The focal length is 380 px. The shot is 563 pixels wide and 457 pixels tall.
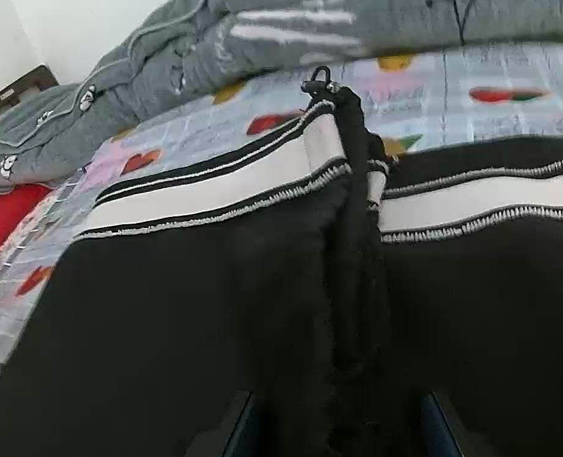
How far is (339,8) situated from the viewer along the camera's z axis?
394 millimetres

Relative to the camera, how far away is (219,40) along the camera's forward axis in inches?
19.25

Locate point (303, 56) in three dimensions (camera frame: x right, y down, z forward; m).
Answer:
(0.020, -0.224, 0.449)

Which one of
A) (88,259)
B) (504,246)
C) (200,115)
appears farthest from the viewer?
(200,115)

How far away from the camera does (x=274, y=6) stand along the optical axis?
17.59 inches

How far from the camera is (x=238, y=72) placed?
513 millimetres

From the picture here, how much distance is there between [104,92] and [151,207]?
557mm

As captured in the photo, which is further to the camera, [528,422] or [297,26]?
[297,26]

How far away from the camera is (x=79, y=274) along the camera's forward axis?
0.819 ft

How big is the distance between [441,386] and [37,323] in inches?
10.60

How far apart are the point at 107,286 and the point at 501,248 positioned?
0.222 meters

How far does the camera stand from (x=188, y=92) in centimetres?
57.8

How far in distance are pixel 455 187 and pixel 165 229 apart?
0.172 m

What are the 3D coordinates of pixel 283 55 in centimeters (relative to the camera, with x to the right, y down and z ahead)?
(-0.6, -22.9, 45.8)

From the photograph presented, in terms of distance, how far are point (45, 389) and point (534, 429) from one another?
9.83 inches

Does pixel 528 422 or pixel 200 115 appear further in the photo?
pixel 200 115

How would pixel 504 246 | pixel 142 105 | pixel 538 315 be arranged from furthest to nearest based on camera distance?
pixel 142 105
pixel 504 246
pixel 538 315

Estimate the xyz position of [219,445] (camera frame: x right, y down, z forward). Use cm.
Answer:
(-1.8, 5.4, 8.3)

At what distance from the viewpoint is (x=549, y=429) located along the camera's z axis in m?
0.080

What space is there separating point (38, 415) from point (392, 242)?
8.67 inches

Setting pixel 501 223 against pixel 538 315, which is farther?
pixel 501 223

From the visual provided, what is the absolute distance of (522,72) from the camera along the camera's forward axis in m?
0.316

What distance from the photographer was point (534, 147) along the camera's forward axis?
168 mm
